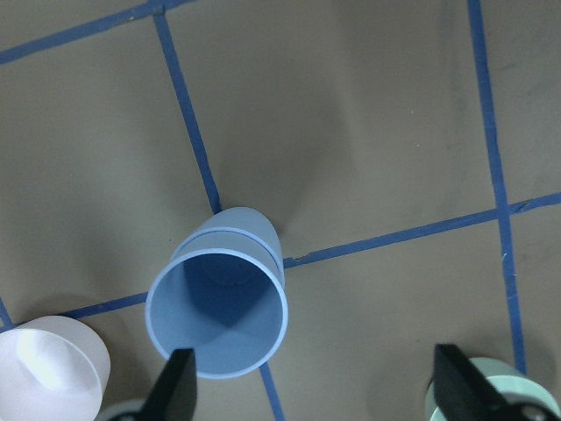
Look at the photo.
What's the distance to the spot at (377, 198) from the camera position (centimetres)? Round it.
36

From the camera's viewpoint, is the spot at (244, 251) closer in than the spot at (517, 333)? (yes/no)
Yes.

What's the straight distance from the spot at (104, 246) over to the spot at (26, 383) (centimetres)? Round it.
17

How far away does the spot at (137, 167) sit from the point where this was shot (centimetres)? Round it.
36

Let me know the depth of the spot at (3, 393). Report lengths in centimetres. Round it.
39

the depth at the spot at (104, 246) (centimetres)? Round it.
38

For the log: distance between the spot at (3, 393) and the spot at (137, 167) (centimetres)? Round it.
26

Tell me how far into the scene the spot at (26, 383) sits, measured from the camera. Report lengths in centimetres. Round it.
41

